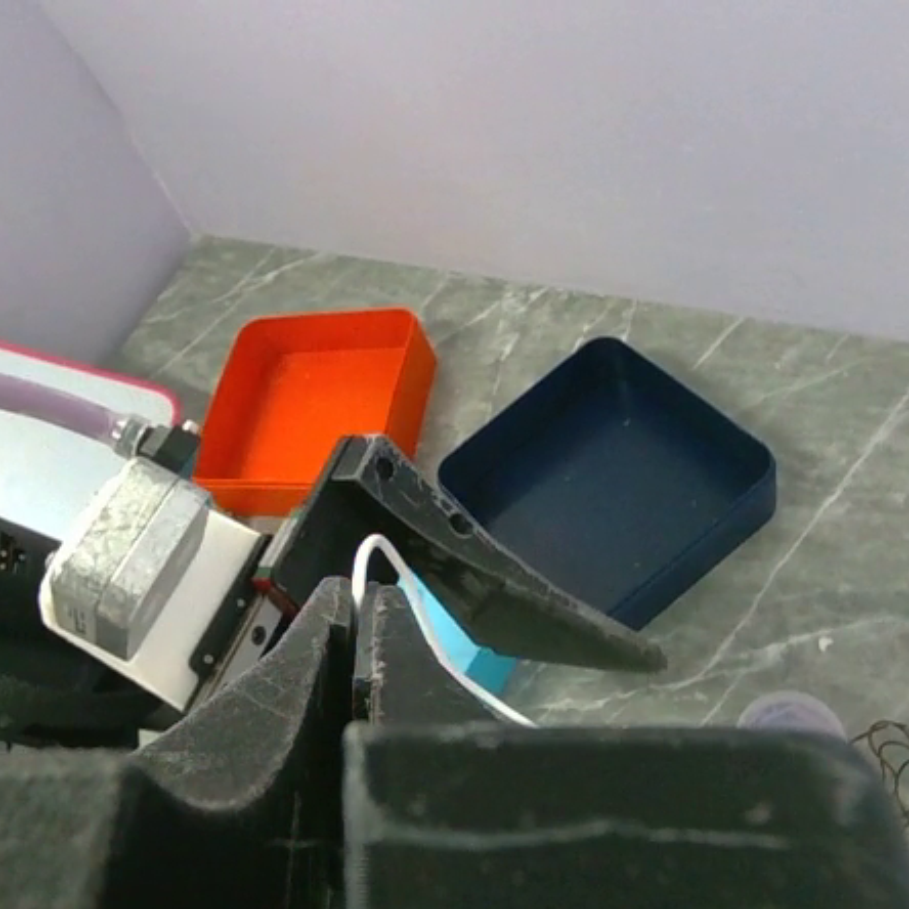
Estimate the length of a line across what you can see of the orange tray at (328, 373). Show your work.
Real size: about 20.1 cm
Edge pixels: (209, 412), (422, 412)
Size in the image = 422 - 209 = 213 px
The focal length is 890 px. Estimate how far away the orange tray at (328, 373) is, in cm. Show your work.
Distance = focal length * real size / size in the image = 890 * 20.1 / 213 = 84.0 cm
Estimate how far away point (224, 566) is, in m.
0.26
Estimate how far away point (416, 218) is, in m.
0.84
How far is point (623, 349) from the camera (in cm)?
69.0
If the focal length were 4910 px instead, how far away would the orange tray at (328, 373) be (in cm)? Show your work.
Distance = focal length * real size / size in the image = 4910 * 20.1 / 213 = 463.3 cm
